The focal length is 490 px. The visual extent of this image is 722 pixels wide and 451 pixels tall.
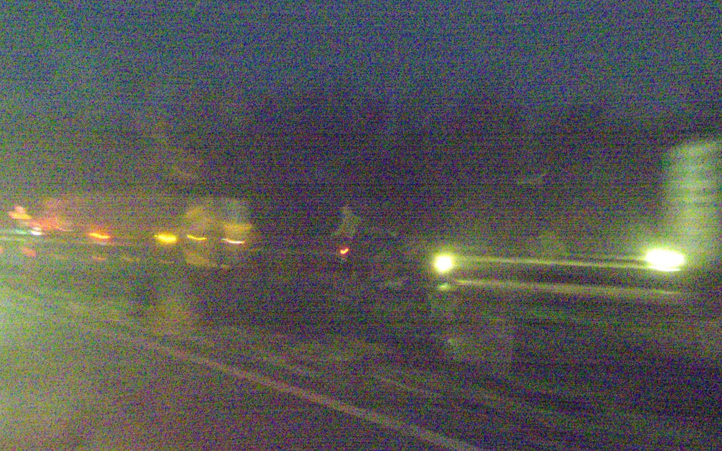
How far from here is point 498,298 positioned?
45.8ft

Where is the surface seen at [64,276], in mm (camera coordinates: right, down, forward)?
(-9849, 1639, 16912)

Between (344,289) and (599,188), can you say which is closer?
(344,289)

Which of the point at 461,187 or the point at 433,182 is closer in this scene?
the point at 433,182

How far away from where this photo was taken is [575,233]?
1728 inches

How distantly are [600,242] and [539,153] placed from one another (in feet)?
37.9

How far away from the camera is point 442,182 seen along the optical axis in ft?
180

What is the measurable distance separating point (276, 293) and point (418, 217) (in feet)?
116

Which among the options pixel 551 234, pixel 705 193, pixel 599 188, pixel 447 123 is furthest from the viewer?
pixel 447 123

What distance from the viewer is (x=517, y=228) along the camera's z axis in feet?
146

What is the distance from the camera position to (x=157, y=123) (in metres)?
66.6

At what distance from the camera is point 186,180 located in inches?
2542

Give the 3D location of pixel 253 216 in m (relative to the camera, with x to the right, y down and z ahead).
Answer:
(-8.17, -0.69, 37.92)

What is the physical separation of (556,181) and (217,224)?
33.5m

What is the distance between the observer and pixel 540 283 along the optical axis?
1418 centimetres

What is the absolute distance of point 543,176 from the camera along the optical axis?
167ft

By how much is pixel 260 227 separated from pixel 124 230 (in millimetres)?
10407

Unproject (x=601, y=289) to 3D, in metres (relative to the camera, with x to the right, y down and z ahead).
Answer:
(6.96, 1.80, 14.02)

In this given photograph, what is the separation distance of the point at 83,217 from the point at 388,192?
38.1 metres

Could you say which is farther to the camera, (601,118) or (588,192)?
(601,118)

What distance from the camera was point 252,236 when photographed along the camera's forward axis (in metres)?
37.8

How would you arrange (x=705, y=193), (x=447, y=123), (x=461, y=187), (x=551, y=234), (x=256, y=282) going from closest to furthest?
(x=705, y=193) → (x=256, y=282) → (x=551, y=234) → (x=447, y=123) → (x=461, y=187)

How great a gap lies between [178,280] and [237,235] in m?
22.4
